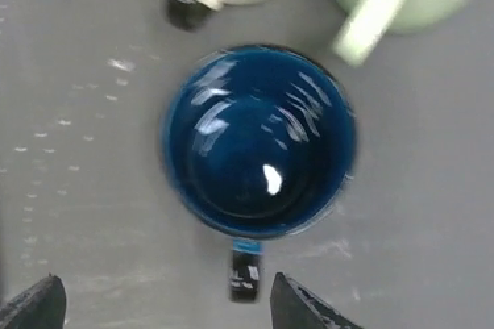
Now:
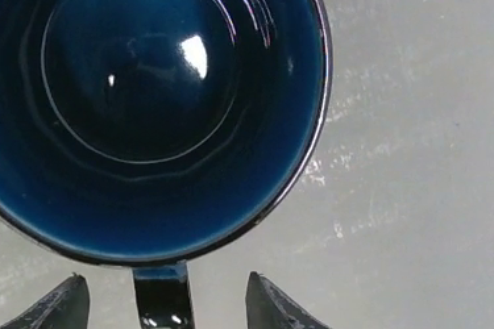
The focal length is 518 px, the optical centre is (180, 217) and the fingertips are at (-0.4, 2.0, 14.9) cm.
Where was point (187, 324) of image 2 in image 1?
[254, 289]
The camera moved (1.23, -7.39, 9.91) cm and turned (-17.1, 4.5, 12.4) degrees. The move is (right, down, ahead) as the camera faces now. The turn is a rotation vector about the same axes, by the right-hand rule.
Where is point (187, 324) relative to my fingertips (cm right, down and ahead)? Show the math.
Match in image 1: (254, 289)
Lens distortion: small
Corrected for the turn = (254, 289) rotated by (17.1, -4.5, -12.4) degrees = (210, 121)
Parallax in y = 121 − 324 = -203 px
Pixels from centre = 121 − 217 = -96 px
Depth = (focal length × move down − pixels from centre × move ahead) ÷ parallax = (518 × (-7.39) − (-96) × 9.91) ÷ (-203) = (-3828.02 − (-951.36)) ÷ (-203) = -2876.66 ÷ (-203) = 14.2 cm
Right of the camera = (x − centre x) × depth ÷ focal length = (187 − 180) × 14.2 ÷ 518 = 0.2 cm
Down from the camera = (y − centre y) × depth ÷ focal length = (324 − 217) × 14.2 ÷ 518 = 2.9 cm
Offset = (right, down, depth) − fingertips = (0.2, 2.9, 14.2) − (-0.4, 2.0, 14.9) = (0.6, 0.9, -0.7) cm
Would the fingertips close on that exact spot? yes
